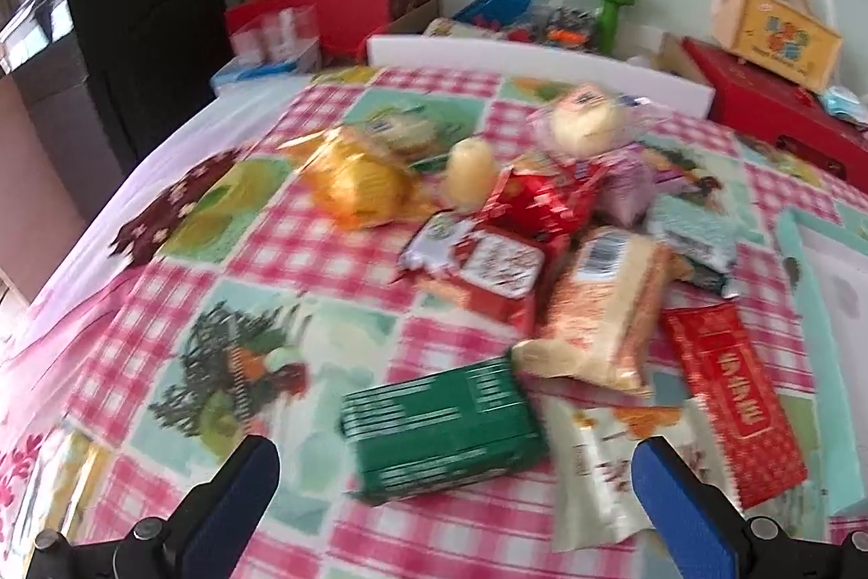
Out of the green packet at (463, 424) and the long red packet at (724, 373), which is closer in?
The green packet.
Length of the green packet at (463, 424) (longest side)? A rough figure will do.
Roughly 0.07 m.
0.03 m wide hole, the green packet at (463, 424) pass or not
Nope.
